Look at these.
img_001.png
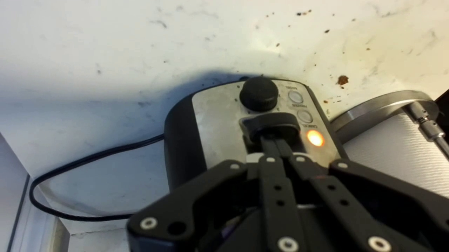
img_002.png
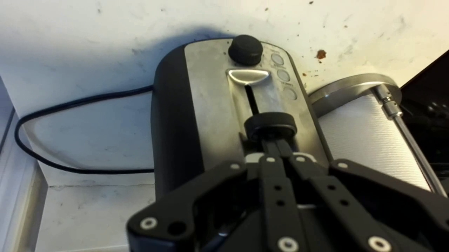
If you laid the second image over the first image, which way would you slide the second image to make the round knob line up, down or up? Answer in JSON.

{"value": "down"}

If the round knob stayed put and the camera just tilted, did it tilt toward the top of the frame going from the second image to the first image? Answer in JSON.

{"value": "yes"}

